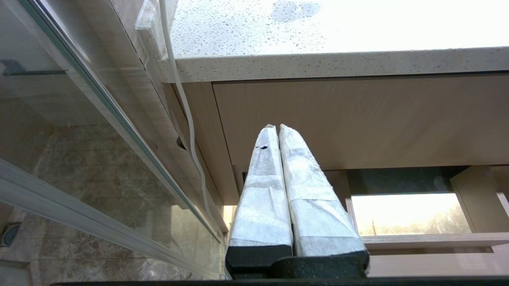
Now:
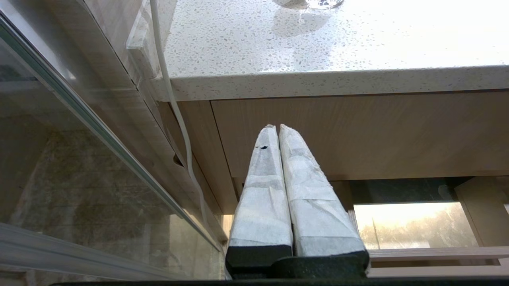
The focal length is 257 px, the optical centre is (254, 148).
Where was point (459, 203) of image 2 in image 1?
[454, 194]
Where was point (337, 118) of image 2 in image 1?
[333, 103]
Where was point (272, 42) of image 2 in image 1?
[270, 27]
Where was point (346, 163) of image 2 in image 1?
[343, 150]
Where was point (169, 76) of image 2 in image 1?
[174, 57]
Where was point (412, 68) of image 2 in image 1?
[401, 49]
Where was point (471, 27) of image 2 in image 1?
[457, 13]
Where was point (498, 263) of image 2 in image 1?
[492, 251]
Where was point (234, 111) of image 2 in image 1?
[234, 95]
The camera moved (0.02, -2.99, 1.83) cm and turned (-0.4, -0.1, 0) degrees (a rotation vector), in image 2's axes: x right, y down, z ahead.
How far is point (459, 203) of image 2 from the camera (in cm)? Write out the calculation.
In image 1: (454, 194)
Lens distortion: small
Without the rotation = (454, 194) rotated by (0.4, 0.1, 0) degrees = (454, 192)
Parallax in y = 192 - 203 = -11 px
Pixels from centre = 192 - 148 = 44 px
Depth = (focal length * move down - pixels from centre * move ahead) / parallax = (257 * (-2.99) - 44 * 1.83) / (-11) = (-768.43 - 80.52) / (-11) = -848.95 / (-11) = 77.2 cm
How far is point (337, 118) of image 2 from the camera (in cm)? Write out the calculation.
In image 1: (333, 103)
Lens distortion: small
Without the rotation = (333, 103) rotated by (0.4, 0.1, 0) degrees = (334, 101)
Parallax in y = 101 - 118 = -17 px
Pixels from centre = 101 - 148 = -47 px
Depth = (focal length * move down - pixels from centre * move ahead) / parallax = (257 * (-2.99) - (-47) * 1.83) / (-17) = (-768.43 - (-86.01)) / (-17) = -682.42 / (-17) = 40.1 cm
